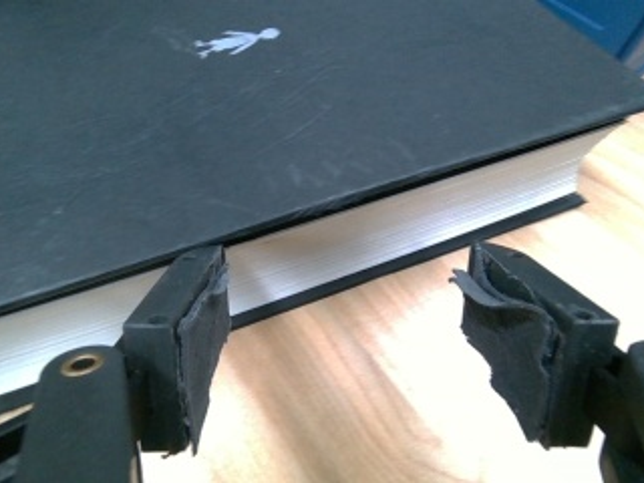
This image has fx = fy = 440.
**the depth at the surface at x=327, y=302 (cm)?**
14.1 cm

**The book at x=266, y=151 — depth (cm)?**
11.2 cm

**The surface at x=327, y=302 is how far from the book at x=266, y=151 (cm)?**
5.4 cm

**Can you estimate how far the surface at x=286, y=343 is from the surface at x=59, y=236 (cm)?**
7.0 cm

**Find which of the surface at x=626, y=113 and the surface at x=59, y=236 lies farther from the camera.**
the surface at x=626, y=113

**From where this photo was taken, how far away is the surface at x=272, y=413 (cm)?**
12.3 cm

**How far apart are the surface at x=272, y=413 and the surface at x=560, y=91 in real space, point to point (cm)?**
13.1 cm

